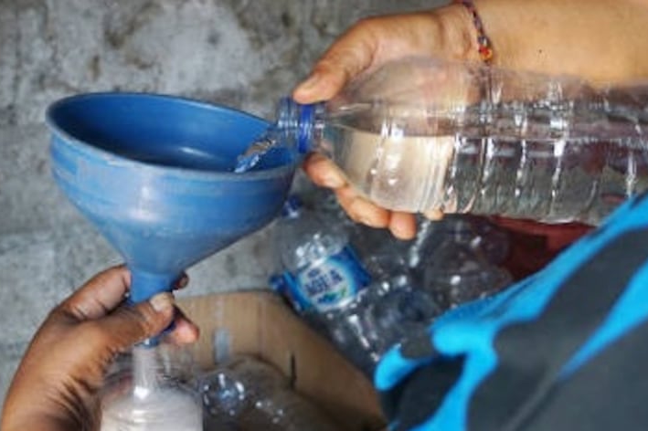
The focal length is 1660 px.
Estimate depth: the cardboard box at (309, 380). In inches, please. It's 62.3 in away.
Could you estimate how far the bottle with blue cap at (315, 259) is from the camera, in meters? Somewhere near 1.572 m.
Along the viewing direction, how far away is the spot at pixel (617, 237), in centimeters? That's 67.4 cm.
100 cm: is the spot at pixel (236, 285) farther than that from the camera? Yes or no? yes
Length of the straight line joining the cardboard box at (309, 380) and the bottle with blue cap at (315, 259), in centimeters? Just about 11.5 cm.
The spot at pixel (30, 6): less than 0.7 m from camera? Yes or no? no
